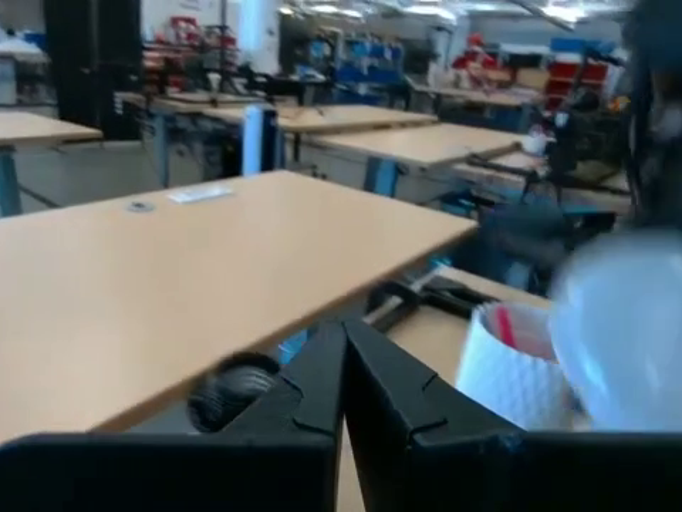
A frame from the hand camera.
Tell me the distance from the viewpoint to the spot at (573, 111). Its depth is about 1963 millimetres.
how far away is the spot at (157, 218) from the camera in this shot I'd say 1055 millimetres.
What's the distance from my viewpoint to the spot at (382, 363)? About 80 millimetres.
Depth reading at the spot at (252, 272)? About 839 millimetres.
From this vantage point, how far off is the spot at (459, 61)? Maybe 4753 millimetres.
How much further from the lens than the spot at (157, 214) is the spot at (385, 152)? My estimate is 1136 millimetres.
